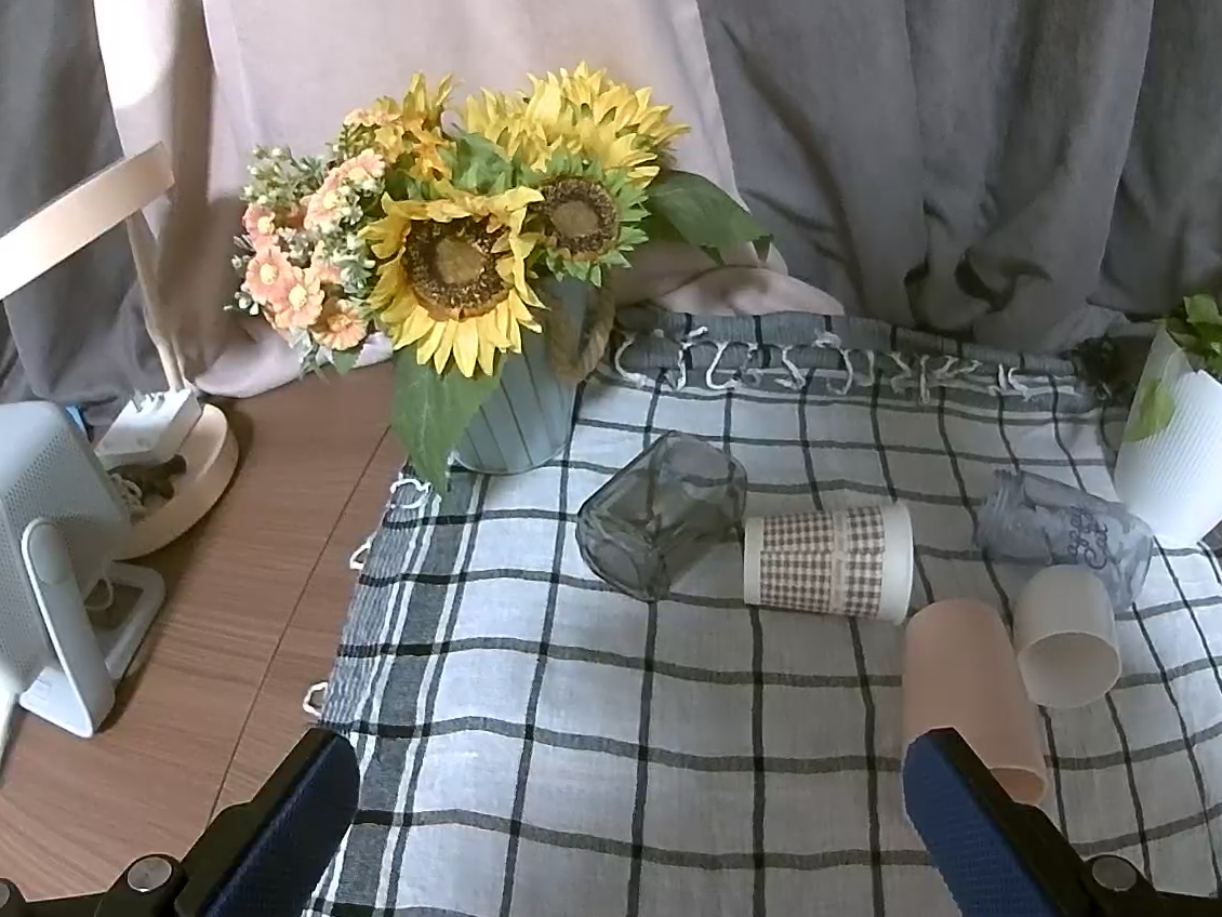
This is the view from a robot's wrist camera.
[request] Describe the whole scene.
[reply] Several cups and clear containers lie on their sides on a black and white checked cloth spread over a wooden surface. A bucket of sunflowers and smaller pink-orange flowers stands at the back, with pink and grey curtains behind it. A potted plant is on the right, and a lamp-like stand and a pale device are on the left.
[request] Give your best guess for how wide the brown-checked paper cup at pixel (x=825, y=559) is. Use metres.
[reply] 0.058
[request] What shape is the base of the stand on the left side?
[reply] Round, like a disc.
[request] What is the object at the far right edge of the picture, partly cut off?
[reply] It is a white ribbed pot with a green leafy plant in it.
[request] Depth-wise, the pink cup at pixel (x=967, y=688) or the white plant pot at pixel (x=1196, y=440): which comes first?
[reply] pink cup
[request] Which one is more in the foreground, the sunflower vase at pixel (x=520, y=414) or the white cup at pixel (x=1063, y=639)?
[reply] white cup
